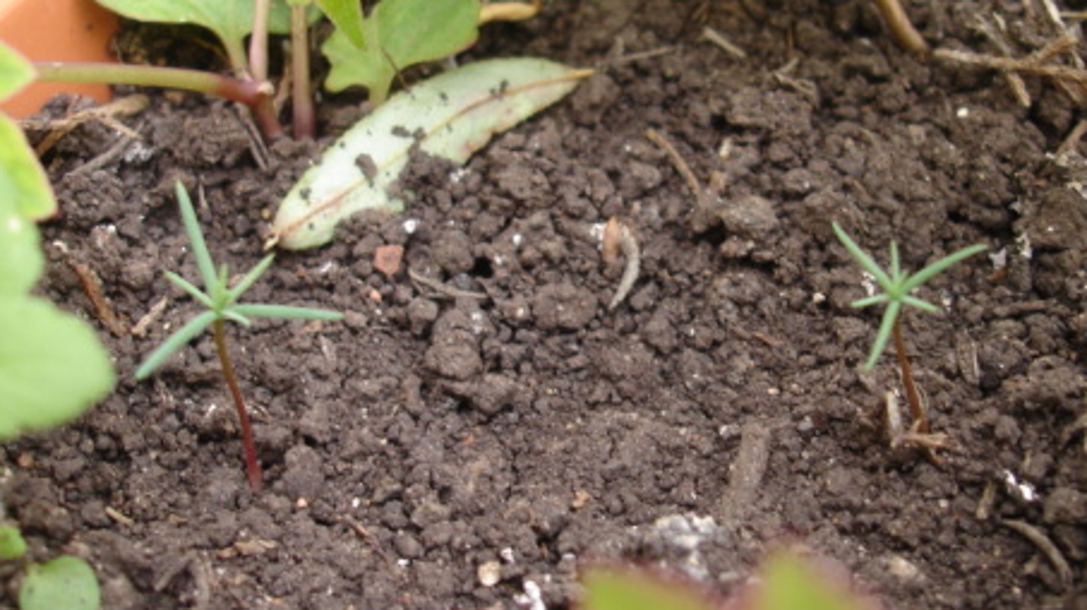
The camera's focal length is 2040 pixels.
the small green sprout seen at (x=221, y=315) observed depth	0.225 m
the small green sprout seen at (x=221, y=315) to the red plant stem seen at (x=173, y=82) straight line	0.050 m
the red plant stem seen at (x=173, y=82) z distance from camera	0.263 m
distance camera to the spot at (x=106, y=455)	0.244 m
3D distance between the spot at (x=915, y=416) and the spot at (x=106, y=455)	0.096 m
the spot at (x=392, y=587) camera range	0.234 m
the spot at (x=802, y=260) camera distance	0.262 m
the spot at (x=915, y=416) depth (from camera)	0.243 m
